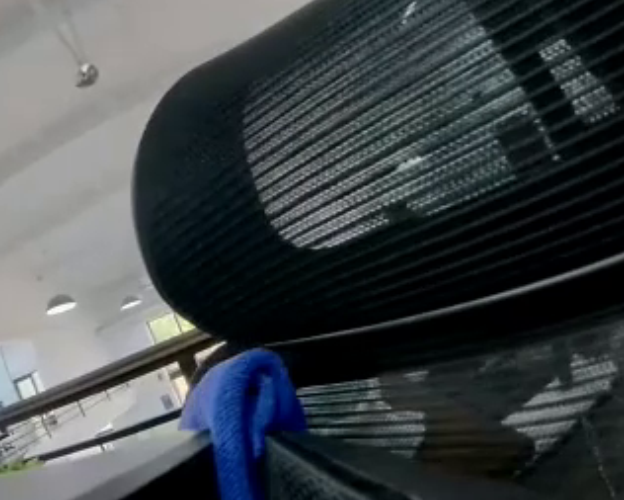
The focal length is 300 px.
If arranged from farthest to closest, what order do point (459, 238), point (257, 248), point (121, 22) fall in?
point (121, 22)
point (257, 248)
point (459, 238)

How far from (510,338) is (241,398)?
0.286 ft

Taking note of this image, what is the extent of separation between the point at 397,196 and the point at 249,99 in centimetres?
6.5

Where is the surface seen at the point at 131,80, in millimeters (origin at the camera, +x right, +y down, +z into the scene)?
(-1822, -1897, 2629)

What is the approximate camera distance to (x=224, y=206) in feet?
0.344

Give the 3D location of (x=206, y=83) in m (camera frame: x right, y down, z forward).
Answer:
(-0.041, -0.072, 0.114)

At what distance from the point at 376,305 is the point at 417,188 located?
0.121ft

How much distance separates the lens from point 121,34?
2.119 meters

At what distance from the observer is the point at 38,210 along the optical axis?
3.169 m

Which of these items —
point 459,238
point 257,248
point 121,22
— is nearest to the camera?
point 459,238

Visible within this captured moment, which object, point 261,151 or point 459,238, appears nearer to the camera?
point 459,238

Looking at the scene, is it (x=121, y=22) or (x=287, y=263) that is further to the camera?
(x=121, y=22)

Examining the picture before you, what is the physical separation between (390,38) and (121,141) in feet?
13.686

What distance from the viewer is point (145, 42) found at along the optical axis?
2358mm

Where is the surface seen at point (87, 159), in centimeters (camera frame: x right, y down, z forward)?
(-279.4, -126.6, 309.9)

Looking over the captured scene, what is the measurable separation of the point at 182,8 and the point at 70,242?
409.9cm

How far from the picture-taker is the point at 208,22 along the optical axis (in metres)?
2.578

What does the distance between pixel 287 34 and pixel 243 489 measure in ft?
0.555

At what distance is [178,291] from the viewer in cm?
10.7

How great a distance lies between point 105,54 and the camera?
2.186m

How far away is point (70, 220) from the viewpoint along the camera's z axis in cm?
371.3

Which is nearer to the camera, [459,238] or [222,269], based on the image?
[459,238]

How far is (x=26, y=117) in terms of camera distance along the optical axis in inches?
83.28
